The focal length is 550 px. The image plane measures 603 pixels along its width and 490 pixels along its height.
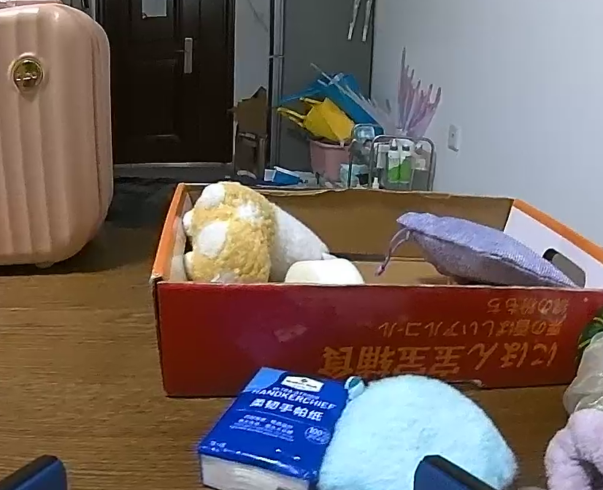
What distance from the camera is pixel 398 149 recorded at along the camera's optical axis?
193.6cm

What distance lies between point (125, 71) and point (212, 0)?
971mm

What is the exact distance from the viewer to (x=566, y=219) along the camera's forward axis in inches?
47.30

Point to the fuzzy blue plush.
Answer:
[404, 460]

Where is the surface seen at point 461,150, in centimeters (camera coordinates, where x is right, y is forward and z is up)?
(55.8, 183.3, 33.9)

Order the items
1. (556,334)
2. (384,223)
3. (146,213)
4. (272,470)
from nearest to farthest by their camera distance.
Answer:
(272,470), (556,334), (384,223), (146,213)

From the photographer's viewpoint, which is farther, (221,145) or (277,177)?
(221,145)

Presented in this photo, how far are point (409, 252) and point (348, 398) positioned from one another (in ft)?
0.947

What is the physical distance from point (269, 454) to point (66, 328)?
0.209m

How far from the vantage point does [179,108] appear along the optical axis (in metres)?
4.610

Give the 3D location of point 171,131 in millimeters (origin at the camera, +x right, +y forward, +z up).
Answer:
(-1116, 4668, 1024)

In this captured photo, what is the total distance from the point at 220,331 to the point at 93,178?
0.247m

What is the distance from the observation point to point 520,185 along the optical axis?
4.718ft

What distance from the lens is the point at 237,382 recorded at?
0.953 ft

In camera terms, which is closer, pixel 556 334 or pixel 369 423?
pixel 369 423

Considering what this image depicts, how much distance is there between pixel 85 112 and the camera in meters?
0.425

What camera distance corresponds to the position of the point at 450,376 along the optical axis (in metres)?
0.309

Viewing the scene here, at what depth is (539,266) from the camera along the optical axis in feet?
1.115
